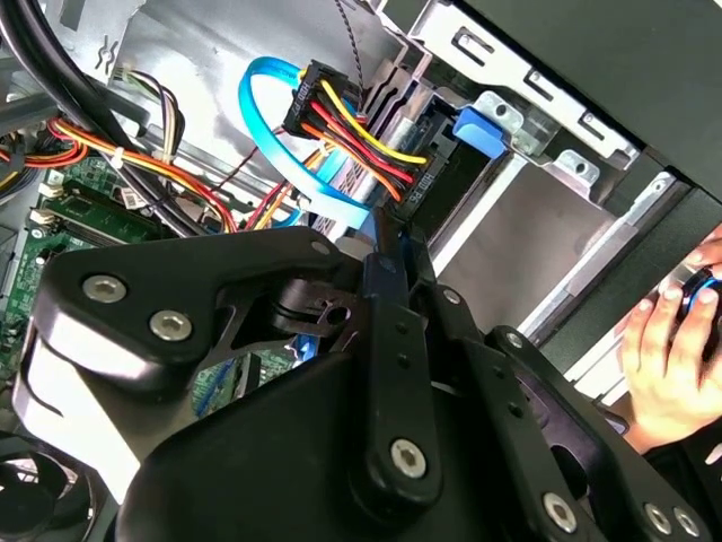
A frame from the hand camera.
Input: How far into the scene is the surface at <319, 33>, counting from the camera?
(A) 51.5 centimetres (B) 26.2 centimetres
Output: B
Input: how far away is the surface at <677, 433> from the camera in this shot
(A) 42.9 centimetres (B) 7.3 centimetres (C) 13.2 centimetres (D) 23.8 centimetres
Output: A
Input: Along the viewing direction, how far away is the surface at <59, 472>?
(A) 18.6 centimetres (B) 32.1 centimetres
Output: B
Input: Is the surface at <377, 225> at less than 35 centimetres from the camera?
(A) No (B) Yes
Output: B
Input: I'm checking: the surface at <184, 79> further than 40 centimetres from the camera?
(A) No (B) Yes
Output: A
